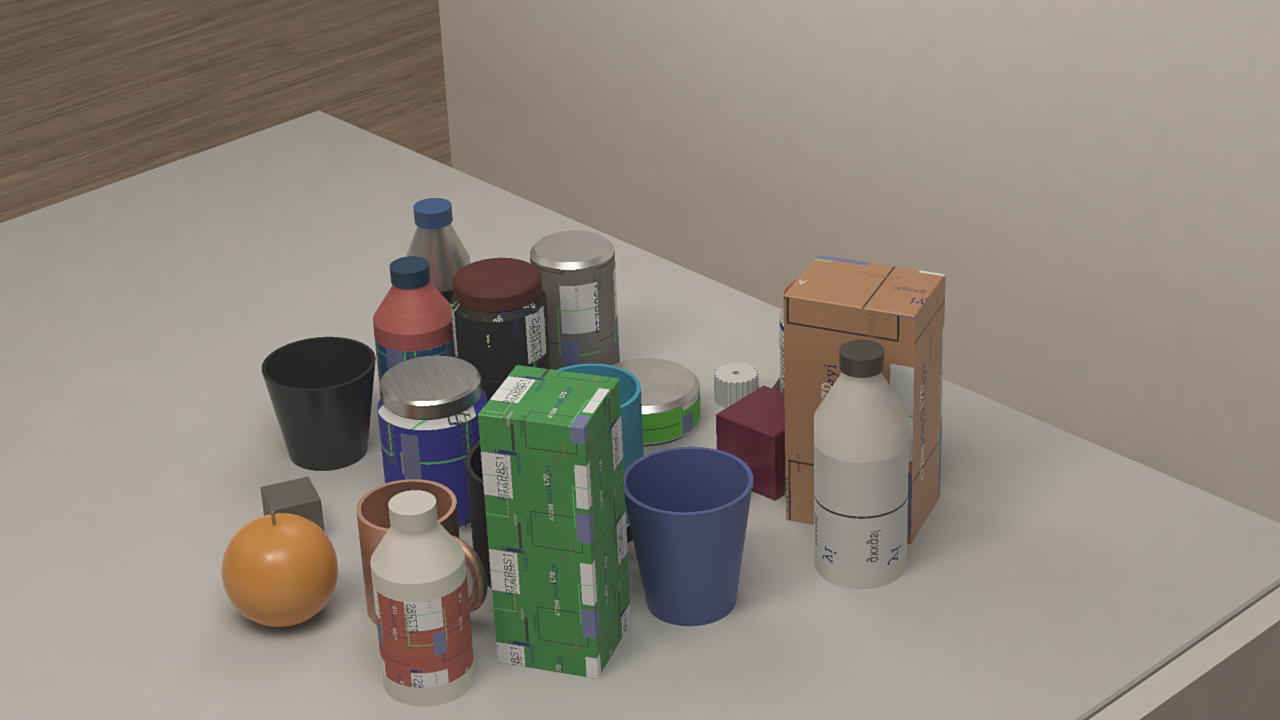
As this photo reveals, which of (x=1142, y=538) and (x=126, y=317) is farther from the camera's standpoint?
(x=126, y=317)

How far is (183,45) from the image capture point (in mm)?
4807

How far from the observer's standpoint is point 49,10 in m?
5.017

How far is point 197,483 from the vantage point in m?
1.835

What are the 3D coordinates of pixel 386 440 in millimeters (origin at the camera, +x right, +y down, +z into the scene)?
(-181, 57, 1737)

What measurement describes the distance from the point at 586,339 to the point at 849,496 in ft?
1.083

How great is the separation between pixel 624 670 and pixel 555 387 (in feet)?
0.651

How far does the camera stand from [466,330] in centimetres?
179.2

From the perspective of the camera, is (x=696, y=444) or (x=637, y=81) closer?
(x=696, y=444)

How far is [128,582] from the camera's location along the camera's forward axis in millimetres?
1718

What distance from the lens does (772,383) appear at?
1.938 metres

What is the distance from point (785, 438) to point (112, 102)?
3.079 meters

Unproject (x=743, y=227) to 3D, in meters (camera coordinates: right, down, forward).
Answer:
(0.099, -0.126, 2.322)

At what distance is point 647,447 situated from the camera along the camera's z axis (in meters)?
1.856

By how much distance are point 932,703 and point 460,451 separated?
0.390 m

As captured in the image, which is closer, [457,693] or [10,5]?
[457,693]

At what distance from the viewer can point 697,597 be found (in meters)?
1.628
